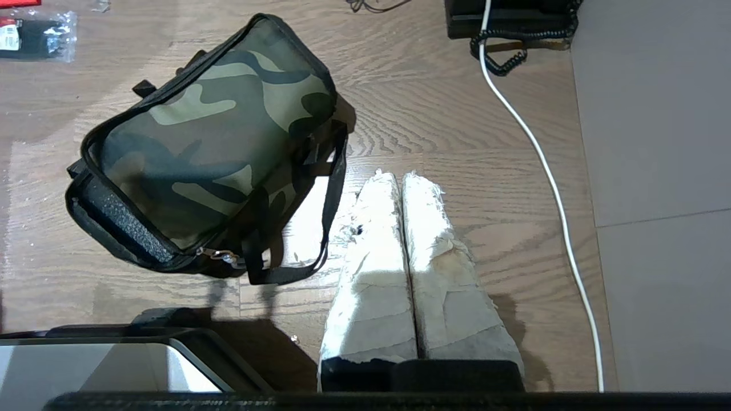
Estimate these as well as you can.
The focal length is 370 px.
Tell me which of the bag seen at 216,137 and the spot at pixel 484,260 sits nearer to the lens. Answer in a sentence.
Checking the bag seen at 216,137 against the spot at pixel 484,260, the one with less depth is the bag seen at 216,137.

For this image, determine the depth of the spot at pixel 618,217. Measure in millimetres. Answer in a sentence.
The spot at pixel 618,217 has a depth from the camera of 547 mm.

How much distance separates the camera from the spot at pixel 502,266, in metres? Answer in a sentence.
The estimated depth of the spot at pixel 502,266 from the camera is 0.611 m.

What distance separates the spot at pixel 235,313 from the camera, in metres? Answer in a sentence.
The estimated depth of the spot at pixel 235,313 from the camera is 0.621 m.

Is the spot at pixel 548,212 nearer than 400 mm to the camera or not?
No

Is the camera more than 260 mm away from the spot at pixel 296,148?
Yes

